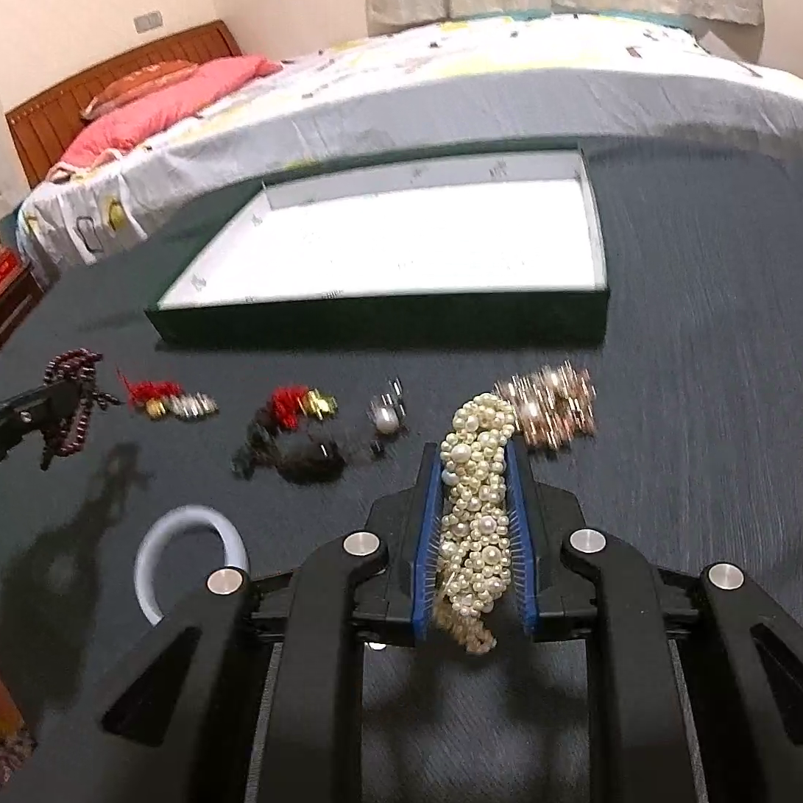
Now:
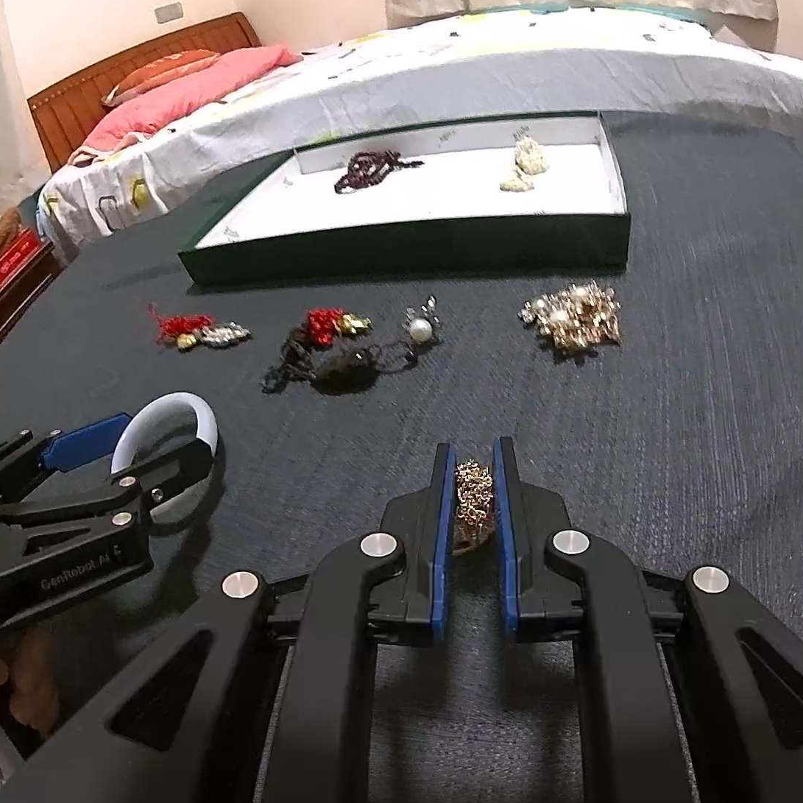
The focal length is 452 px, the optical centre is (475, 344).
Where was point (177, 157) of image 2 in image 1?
[151, 179]
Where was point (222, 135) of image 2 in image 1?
[195, 157]
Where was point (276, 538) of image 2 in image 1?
hidden
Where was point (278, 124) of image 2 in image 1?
[252, 148]
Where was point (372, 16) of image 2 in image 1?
[353, 23]
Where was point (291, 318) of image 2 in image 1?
[258, 394]
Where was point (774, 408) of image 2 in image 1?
[751, 505]
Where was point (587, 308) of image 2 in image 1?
[560, 399]
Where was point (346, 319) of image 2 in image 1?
[312, 400]
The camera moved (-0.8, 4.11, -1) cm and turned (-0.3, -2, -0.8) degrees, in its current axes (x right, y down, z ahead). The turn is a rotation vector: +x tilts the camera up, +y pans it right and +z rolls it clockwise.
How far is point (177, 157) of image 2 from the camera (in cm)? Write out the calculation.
Same point in image 1: (151, 179)
Lens distortion: too large to triangulate
Estimated depth: about 71.0 cm
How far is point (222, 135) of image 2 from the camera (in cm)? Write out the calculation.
Same point in image 1: (195, 157)
Lens distortion: too large to triangulate
Estimated depth: about 66.6 cm
